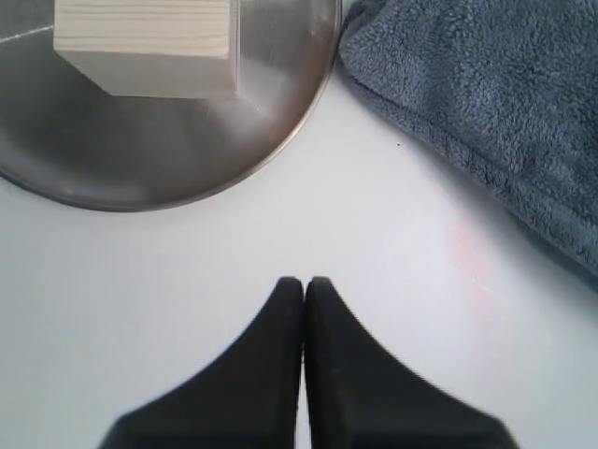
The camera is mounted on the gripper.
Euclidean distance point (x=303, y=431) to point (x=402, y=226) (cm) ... 14
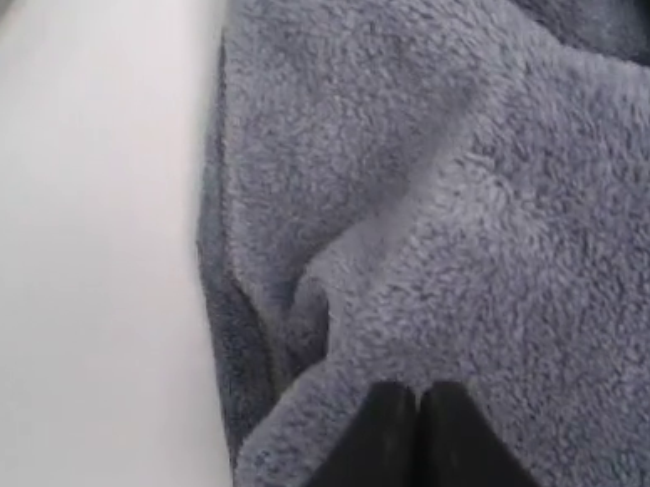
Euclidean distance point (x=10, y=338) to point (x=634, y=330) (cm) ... 21
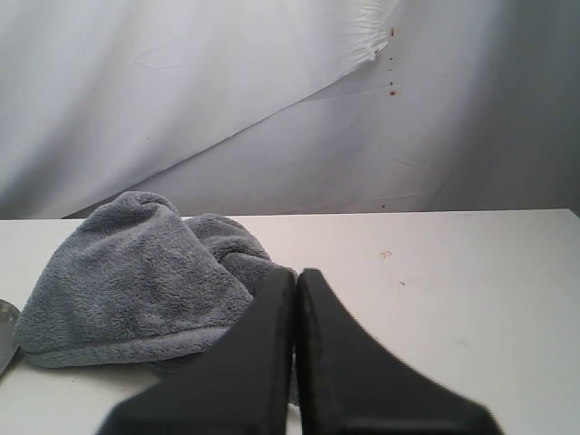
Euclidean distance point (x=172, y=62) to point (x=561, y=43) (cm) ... 71
